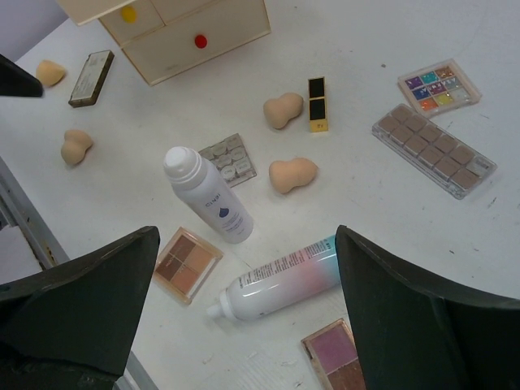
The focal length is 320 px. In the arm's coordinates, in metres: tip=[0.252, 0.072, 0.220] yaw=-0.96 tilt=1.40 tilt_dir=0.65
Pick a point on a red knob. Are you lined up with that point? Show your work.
Red knob: pixel (201, 41)
Where the gripper would land if it went straight down: (300, 311)
Offset right in the image ~ -0.128 m
Offset up in the image ~ 0.400 m
Image right, in the arm's axes = (cos(yaw), sin(yaw)) = (cos(-0.96), sin(-0.96)) = (0.574, -0.819)
Image up, in the arm's axes = (-sin(yaw), cos(yaw)) = (0.819, 0.574)
Move = offset right * image right + offset up * image up = -0.128 * (0.574, -0.819) + 0.400 * (0.819, 0.574) = (0.254, 0.334) m
Target = tip + move = (0.252, 0.072) + (0.254, 0.334) = (0.506, 0.406) m
Length of the move = sqrt(0.254**2 + 0.334**2) = 0.420 m
Lined up (within 0.02 m)? 0.420 >= 0.02, so no
